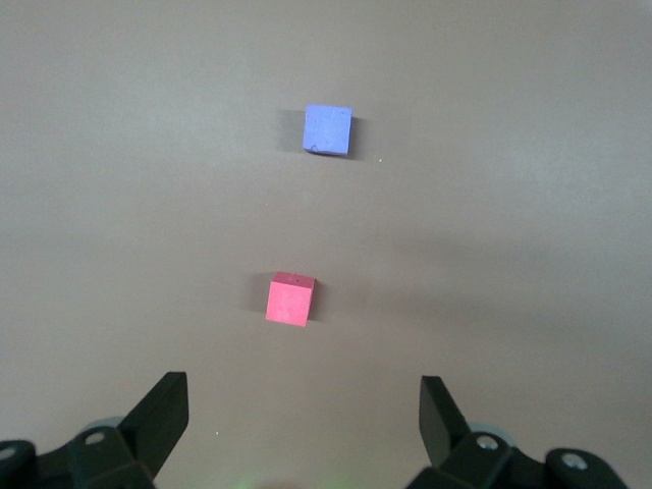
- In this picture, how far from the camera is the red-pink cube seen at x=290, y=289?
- From the viewpoint of this photo, the red-pink cube seen at x=290, y=289 is 56.7cm away.
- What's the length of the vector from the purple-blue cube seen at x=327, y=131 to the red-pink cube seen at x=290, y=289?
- The segment joining the purple-blue cube seen at x=327, y=131 and the red-pink cube seen at x=290, y=289 has a length of 22.5cm.
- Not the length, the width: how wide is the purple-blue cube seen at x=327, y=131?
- To fit around the purple-blue cube seen at x=327, y=131, the fingers should spread 6.0cm.
